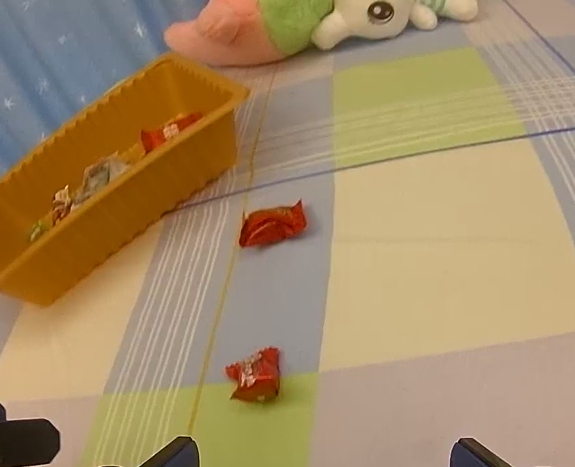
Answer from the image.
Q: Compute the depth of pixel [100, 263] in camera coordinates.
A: 408 millimeters
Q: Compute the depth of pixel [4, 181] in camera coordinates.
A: 485 millimeters
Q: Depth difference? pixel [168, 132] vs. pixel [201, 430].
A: 204 millimeters
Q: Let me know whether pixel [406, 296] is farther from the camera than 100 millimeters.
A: yes
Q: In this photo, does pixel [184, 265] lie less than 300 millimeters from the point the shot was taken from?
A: no
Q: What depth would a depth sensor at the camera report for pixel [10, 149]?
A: 1036 millimeters
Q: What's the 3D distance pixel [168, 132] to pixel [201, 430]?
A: 294 millimeters
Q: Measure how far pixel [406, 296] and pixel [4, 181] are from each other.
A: 445 millimeters
